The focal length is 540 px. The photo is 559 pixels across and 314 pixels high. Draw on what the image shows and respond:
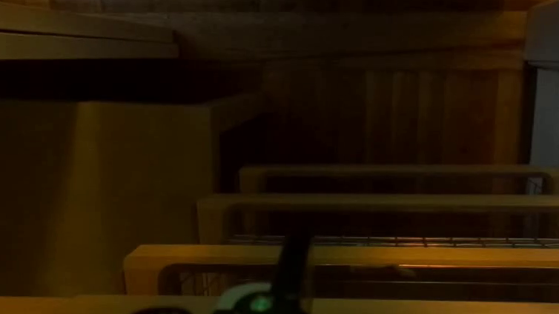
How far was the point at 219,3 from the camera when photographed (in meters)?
1.41

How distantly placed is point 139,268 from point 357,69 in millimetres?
931

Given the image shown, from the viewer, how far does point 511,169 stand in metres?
1.01

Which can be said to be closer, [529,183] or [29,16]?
[29,16]

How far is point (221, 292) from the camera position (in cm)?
59.9

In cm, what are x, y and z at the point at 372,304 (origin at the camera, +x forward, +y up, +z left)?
(42.9, -12.0, -7.5)

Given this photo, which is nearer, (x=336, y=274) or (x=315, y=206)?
(x=336, y=274)

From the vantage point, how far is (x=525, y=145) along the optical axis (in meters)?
1.34

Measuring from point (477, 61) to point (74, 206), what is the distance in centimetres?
96.0

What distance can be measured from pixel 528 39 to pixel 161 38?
0.88 meters

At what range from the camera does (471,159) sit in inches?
53.98

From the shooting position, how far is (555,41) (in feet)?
3.62

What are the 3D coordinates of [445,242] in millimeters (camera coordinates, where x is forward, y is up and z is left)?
(655, -107, -208)

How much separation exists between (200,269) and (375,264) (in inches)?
7.40

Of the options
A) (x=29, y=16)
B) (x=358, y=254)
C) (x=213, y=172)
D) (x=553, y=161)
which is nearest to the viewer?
(x=358, y=254)

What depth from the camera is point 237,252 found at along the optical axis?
1.956 feet

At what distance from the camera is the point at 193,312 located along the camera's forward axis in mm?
426

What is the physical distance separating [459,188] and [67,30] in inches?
29.06

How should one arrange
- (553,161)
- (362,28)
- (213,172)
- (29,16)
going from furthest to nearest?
(362,28)
(553,161)
(213,172)
(29,16)

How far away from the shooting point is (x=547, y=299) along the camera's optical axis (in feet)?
1.86

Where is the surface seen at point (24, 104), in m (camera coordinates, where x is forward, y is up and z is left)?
(1.010, 0.088, 0.431)

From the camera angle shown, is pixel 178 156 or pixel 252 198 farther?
pixel 178 156

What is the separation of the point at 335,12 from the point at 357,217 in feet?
2.27
